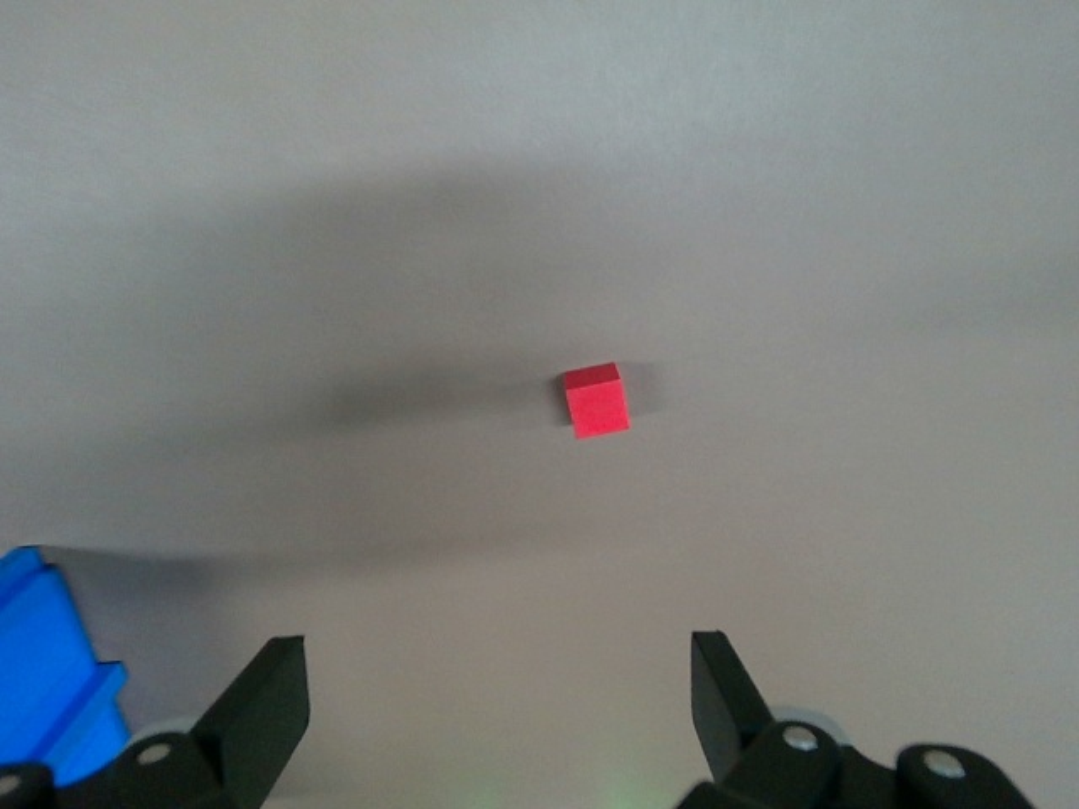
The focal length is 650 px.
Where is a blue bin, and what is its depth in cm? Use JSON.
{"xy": [53, 664], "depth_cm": 48.0}
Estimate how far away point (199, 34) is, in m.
0.35
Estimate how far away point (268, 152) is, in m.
0.38
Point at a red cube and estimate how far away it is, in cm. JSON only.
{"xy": [594, 401], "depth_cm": 41.0}
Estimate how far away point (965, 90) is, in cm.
36.5
